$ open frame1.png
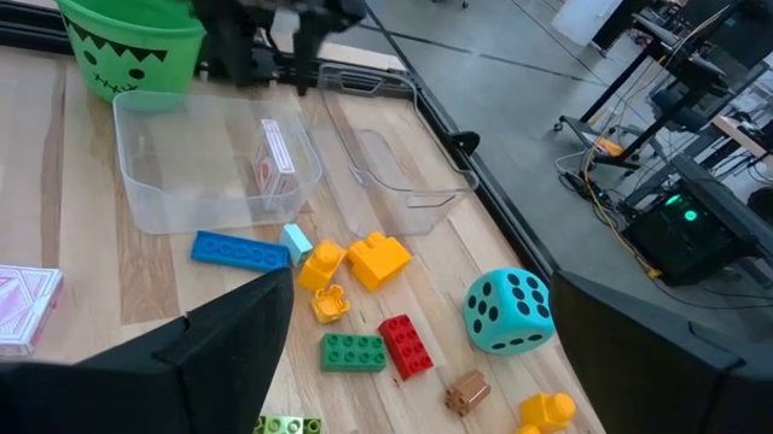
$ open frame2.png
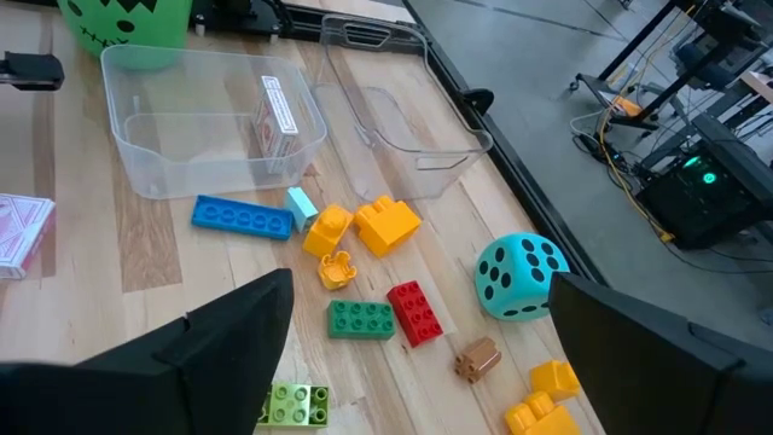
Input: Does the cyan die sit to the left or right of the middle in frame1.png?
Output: right
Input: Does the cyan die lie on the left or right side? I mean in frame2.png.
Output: right
